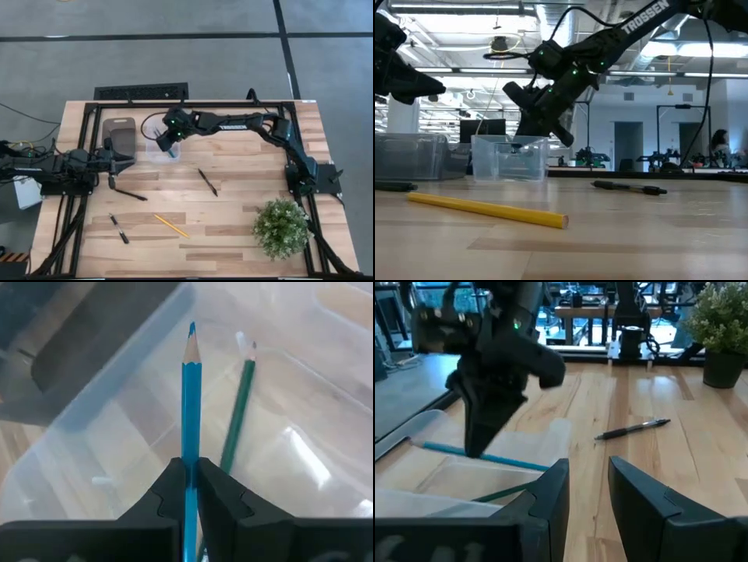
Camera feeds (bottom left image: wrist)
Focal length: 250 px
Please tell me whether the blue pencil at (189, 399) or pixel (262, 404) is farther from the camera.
pixel (262, 404)

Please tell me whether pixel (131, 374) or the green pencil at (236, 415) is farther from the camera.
pixel (131, 374)

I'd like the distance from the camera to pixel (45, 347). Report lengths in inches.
10.9 in

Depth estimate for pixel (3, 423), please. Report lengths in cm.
27.0 cm

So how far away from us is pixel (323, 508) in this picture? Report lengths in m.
0.149 m

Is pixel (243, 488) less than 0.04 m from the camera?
no

